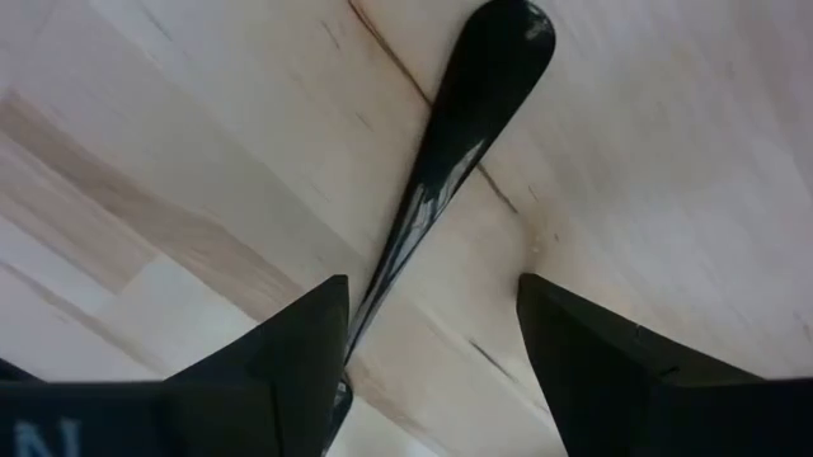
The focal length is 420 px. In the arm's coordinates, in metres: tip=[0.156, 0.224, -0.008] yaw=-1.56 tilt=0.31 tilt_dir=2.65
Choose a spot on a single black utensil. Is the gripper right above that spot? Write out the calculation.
Single black utensil: at (459, 121)
Going straight down, the gripper lands at: (444, 295)
Gap right in the picture ≈ 0.000 m
Gap up in the picture ≈ 0.048 m
Picture right, in the arm's axes = (cos(yaw), sin(yaw)) = (cos(-1.56), sin(-1.56)) = (0.011, -1.000)
Picture up, in the arm's axes = (-sin(yaw), cos(yaw)) = (1.000, 0.011)
Move = gap right · picture right + gap up · picture up = 0.000 · (0.011, -1.000) + 0.048 · (1.000, 0.011) = (0.048, 0.001) m
New position = tip + move = (0.156, 0.224) + (0.048, 0.001) = (0.204, 0.225) m
Length of the move = √(0.048² + 0.001²) = 0.048 m
Lined up (within 0.02 m)? 0.048 ≥ 0.02, so no
